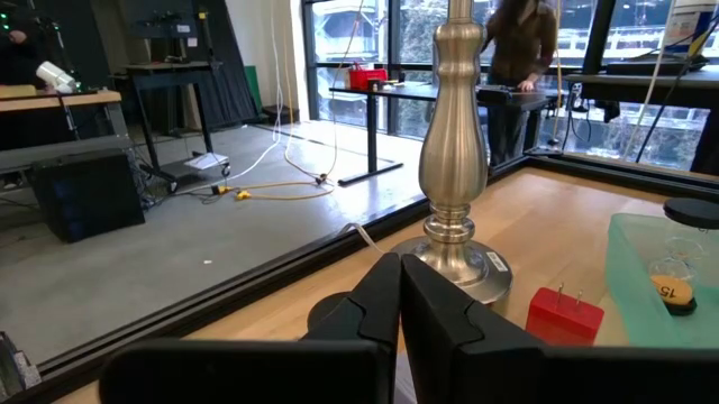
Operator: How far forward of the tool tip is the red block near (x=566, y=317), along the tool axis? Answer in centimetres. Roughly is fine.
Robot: Looks like 12 centimetres.
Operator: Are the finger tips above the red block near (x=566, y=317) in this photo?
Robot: Yes.
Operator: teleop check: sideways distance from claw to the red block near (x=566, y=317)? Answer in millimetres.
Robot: Should be 137 millimetres right.
